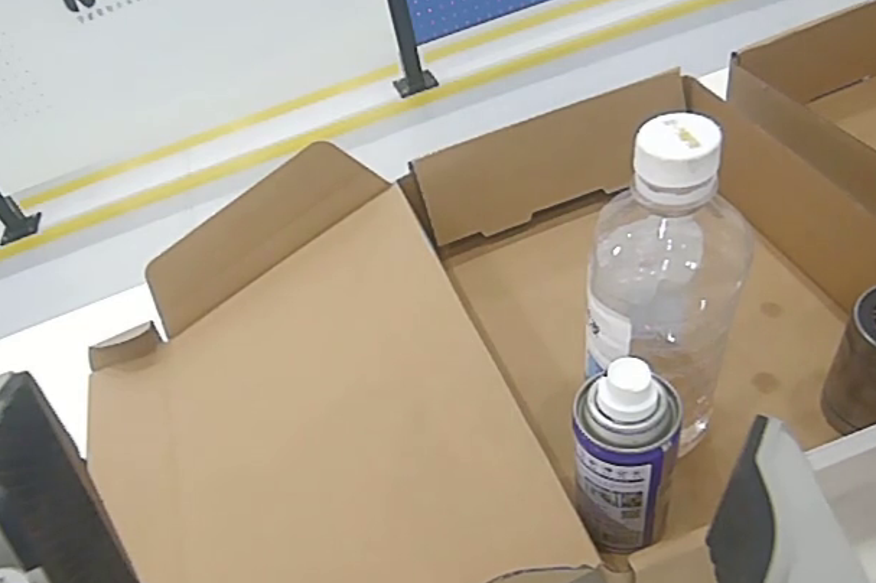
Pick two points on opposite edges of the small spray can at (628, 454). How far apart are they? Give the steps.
Physical size ≈ 4.0 cm
Endpoints: (576, 454), (676, 454)
Apparent size = 676 − 576 = 100 px
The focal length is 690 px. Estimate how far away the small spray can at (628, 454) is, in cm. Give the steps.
Distance from the camera = focal length × physical size ÷ apparent size = 690 × 4.0 ÷ 100 = 27.6 cm
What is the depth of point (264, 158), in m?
2.264
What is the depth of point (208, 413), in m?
0.445
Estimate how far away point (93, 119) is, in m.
2.258
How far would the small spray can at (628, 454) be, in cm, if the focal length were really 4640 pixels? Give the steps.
Distance from the camera = focal length × physical size ÷ apparent size = 4640 × 4.0 ÷ 100 = 185.6 cm
